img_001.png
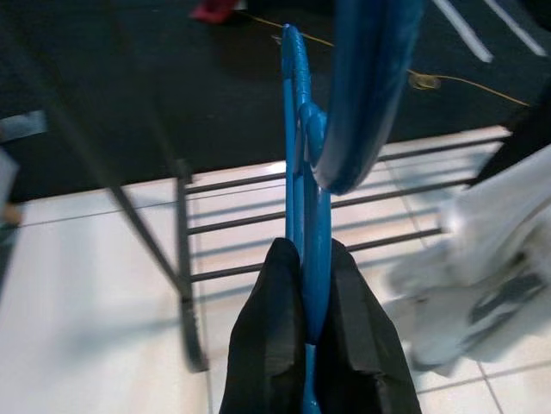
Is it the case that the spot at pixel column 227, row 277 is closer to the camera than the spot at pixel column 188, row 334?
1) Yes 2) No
2)
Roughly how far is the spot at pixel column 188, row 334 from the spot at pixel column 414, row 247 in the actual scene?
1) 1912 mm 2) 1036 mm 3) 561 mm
3)
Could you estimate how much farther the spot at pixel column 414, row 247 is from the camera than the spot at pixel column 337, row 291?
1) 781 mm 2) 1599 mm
1)
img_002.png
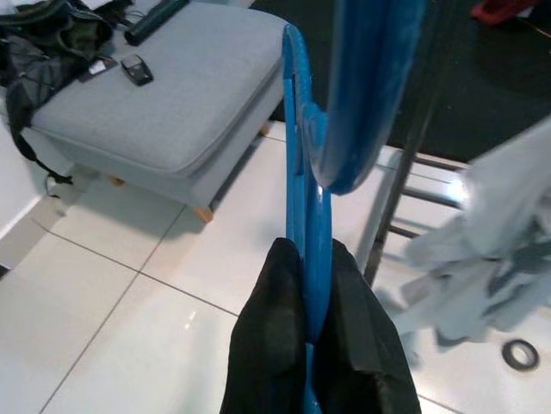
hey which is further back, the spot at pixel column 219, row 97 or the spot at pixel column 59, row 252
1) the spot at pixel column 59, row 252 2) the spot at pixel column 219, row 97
1)
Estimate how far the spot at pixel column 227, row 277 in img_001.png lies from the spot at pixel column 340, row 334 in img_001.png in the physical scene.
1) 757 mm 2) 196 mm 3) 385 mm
1)
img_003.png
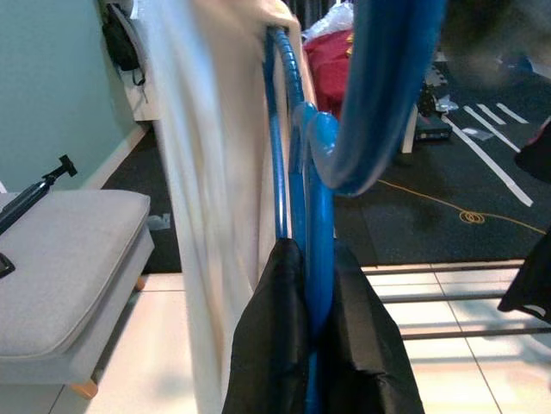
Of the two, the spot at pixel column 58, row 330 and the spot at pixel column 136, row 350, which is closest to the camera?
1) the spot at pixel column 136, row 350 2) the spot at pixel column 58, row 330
2)
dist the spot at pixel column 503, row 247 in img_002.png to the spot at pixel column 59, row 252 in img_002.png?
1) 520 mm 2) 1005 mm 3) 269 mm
2)
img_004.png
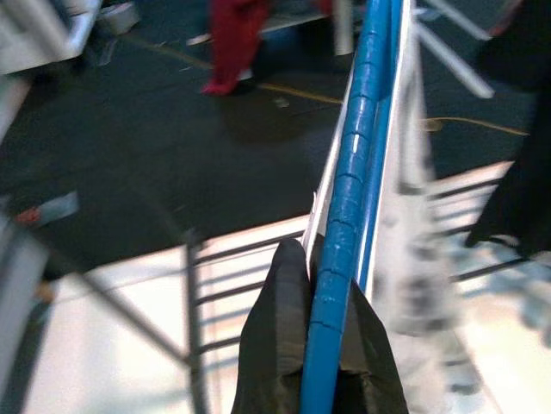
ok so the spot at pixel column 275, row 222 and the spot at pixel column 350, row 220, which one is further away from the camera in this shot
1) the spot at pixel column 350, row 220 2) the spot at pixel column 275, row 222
2)
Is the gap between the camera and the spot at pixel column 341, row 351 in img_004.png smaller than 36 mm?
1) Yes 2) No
2)
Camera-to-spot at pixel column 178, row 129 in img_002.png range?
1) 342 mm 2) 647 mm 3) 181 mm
2)
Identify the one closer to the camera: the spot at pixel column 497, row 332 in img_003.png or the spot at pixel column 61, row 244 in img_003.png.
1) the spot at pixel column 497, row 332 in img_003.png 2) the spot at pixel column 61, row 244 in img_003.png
2)
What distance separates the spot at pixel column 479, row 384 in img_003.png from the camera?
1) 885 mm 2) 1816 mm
1)
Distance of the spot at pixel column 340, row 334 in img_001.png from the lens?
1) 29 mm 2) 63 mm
2)
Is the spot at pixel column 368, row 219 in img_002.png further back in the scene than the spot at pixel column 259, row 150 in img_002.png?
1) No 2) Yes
1)
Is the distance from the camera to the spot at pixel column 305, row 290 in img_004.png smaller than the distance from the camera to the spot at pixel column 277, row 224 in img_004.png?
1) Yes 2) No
1)
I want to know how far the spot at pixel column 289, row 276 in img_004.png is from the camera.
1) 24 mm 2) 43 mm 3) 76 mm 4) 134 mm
3)
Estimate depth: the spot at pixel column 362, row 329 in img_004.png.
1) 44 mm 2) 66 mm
2)
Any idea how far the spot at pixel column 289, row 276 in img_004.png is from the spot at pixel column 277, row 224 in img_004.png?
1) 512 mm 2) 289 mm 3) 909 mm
3)
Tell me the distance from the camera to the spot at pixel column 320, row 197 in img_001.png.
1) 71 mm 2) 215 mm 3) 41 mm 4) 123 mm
1)
